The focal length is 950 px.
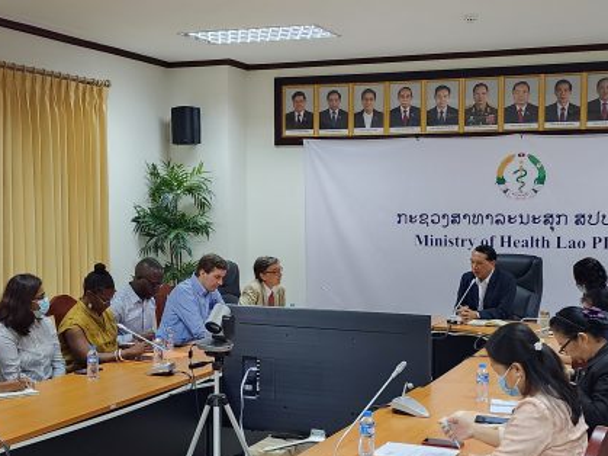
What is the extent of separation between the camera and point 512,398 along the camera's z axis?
14.1 feet

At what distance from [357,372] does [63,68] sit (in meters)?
4.66

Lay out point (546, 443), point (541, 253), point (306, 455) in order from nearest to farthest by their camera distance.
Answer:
point (546, 443), point (306, 455), point (541, 253)

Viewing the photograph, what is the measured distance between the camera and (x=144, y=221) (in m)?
8.35

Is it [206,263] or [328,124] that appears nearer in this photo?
[206,263]

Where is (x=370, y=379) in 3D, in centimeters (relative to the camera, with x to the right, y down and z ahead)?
(26, 58, 363)

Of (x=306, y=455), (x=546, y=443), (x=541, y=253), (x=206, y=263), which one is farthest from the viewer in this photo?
(x=541, y=253)

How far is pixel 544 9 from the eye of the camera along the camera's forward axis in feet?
21.1

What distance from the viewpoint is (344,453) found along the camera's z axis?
338cm

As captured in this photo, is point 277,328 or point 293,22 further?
point 293,22

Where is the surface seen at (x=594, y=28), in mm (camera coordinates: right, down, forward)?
(2159, -1481, 7129)

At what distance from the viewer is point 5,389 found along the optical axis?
4.49 m

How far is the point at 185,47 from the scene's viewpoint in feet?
26.2

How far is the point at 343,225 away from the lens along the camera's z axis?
347 inches

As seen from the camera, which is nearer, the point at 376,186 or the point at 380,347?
the point at 380,347

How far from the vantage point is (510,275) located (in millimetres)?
7168

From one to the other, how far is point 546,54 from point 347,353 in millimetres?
5136

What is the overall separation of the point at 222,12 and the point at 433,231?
303 centimetres

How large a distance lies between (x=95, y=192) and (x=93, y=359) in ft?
10.2

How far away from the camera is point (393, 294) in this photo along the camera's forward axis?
8677 millimetres

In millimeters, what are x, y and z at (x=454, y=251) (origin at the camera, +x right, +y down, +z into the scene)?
(1339, 214, 8443)

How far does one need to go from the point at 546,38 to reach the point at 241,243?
10.8 feet

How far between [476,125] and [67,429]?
5356 millimetres
